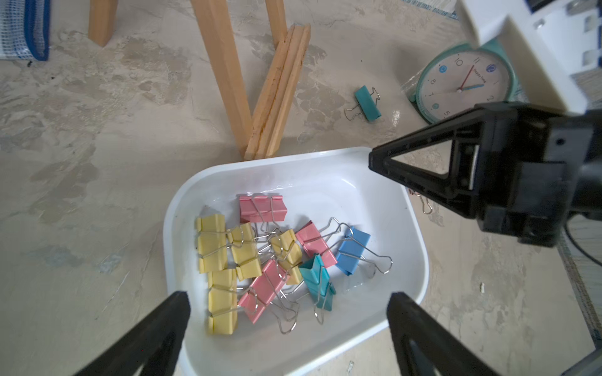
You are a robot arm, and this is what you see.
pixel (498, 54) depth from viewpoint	270 mm
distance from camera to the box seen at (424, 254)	224 mm
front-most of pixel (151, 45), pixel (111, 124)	pixel (111, 124)
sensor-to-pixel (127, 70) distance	233 mm
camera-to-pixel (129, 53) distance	238 mm
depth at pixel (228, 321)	186 mm
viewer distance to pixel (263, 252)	233 mm
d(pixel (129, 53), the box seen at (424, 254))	387 mm
